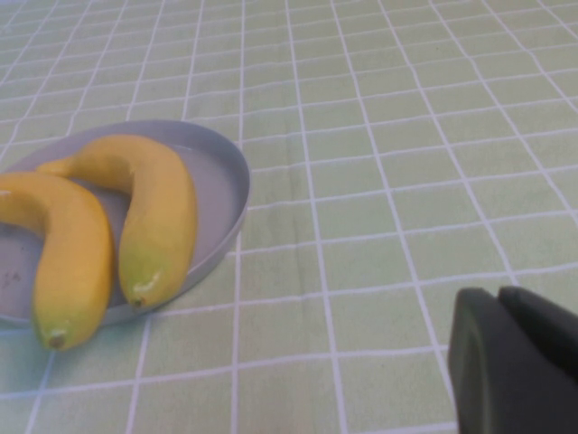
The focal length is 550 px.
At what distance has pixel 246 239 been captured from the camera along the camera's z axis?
0.329 metres

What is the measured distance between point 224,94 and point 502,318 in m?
0.402

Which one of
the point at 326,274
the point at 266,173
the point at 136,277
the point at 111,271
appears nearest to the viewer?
the point at 136,277

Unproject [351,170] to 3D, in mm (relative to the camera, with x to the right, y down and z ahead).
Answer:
(43, -39, 369)

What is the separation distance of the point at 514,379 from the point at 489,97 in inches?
14.84

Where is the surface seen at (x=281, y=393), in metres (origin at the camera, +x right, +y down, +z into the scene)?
(-0.003, 0.075, 0.250)

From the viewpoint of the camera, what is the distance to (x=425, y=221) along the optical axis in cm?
32.4

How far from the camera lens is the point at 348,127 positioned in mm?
407

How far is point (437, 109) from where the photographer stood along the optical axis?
1.349ft

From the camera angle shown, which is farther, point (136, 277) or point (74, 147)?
point (74, 147)

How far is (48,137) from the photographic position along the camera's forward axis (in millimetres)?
452

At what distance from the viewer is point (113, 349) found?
280mm

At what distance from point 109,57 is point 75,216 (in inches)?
12.88

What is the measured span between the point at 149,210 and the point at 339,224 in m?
0.115

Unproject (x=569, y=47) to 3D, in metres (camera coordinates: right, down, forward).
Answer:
(0.234, -0.150, 0.457)

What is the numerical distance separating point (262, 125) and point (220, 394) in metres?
0.232

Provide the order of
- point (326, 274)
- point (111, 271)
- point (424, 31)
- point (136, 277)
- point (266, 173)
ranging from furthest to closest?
point (424, 31)
point (266, 173)
point (326, 274)
point (111, 271)
point (136, 277)

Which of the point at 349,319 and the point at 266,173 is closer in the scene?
the point at 349,319

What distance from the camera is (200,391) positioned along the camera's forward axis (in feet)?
0.838

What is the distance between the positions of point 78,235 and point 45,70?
35.6cm

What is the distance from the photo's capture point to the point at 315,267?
0.307 metres

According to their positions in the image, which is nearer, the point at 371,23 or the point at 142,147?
the point at 142,147

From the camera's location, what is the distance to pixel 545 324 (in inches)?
3.85
